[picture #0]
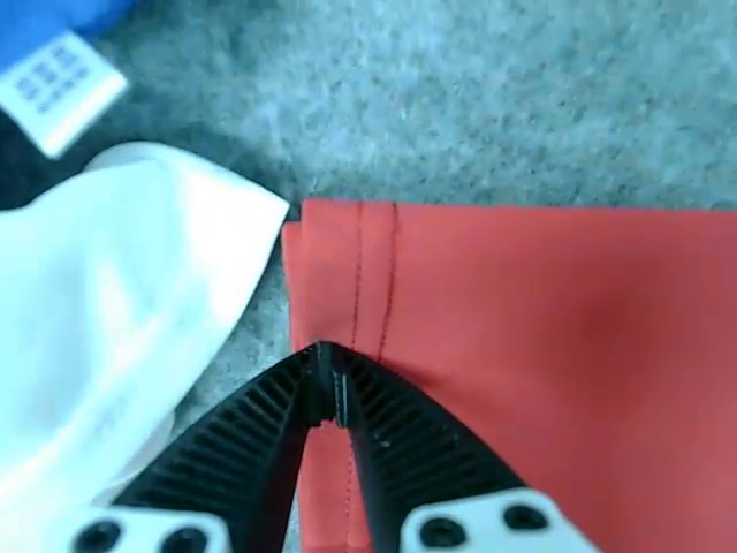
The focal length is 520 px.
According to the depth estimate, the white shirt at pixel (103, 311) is 0.086 metres from the camera.
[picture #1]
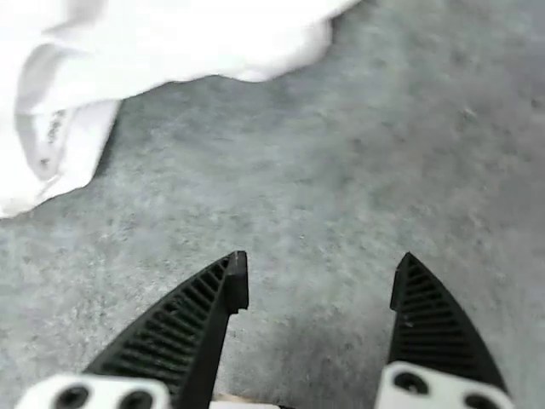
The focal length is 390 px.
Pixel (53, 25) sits 0.145 metres from the camera.
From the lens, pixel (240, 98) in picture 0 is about 0.097 metres away.
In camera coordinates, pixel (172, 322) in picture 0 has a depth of 0.094 metres.
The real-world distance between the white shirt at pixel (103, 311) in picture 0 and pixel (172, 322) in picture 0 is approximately 0.012 metres.
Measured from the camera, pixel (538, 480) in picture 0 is 0.123 metres away.
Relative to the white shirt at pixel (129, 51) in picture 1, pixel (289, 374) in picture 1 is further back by 0.059 metres.
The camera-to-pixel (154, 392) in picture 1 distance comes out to 0.072 metres.
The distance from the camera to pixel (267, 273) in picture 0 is 0.109 metres.
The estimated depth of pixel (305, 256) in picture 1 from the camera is 0.211 metres.
